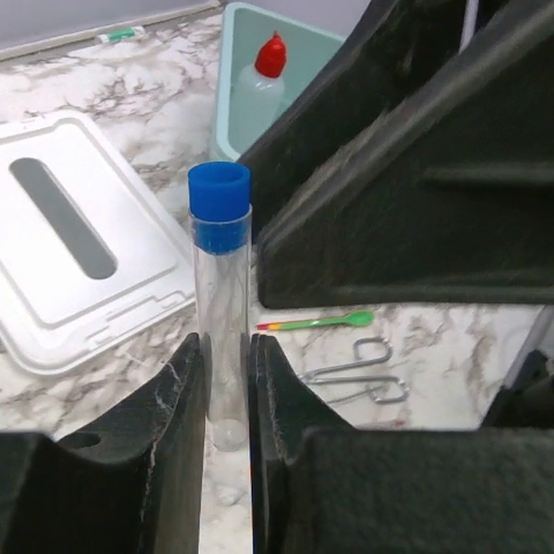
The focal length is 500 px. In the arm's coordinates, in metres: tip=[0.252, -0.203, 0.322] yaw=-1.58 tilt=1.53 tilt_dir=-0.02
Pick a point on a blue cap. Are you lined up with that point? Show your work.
Blue cap: pixel (217, 178)
Spot straight below the gripper: (233, 346)
Error right in the picture ≈ -0.020 m
Error up in the picture ≈ 0.003 m
Picture right, in the arm's axes = (cos(yaw), sin(yaw)) = (cos(-1.58), sin(-1.58)) = (-0.009, -1.000)
Picture up, in the arm's axes = (-sin(yaw), cos(yaw)) = (1.000, -0.009)
Move = error right × picture right + error up × picture up = -0.020 × (-0.009, -1.000) + 0.003 × (1.000, -0.009) = (0.003, 0.020) m
Target = tip + move = (0.252, -0.203) + (0.003, 0.020) = (0.255, -0.183) m
Length of the move = √(0.003² + 0.020²) = 0.02022 m
Lined up (within 0.02 m)? 0.02022 ≥ 0.02, so no
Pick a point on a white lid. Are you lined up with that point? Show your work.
White lid: pixel (67, 247)
Spot straight below the gripper: (233, 346)
Error right in the picture ≈ -0.092 m
Error up in the picture ≈ 0.248 m
Picture right, in the arm's axes = (cos(yaw), sin(yaw)) = (cos(-1.58), sin(-1.58)) = (-0.009, -1.000)
Picture up, in the arm's axes = (-sin(yaw), cos(yaw)) = (1.000, -0.009)
Move = error right × picture right + error up × picture up = -0.092 × (-0.009, -1.000) + 0.248 × (1.000, -0.009) = (0.249, 0.090) m
Target = tip + move = (0.252, -0.203) + (0.249, 0.090) = (0.501, -0.113) m
Length of the move = √(0.249² + 0.090²) = 0.265 m
Lined up (within 0.02 m)? 0.265 ≥ 0.02, so no
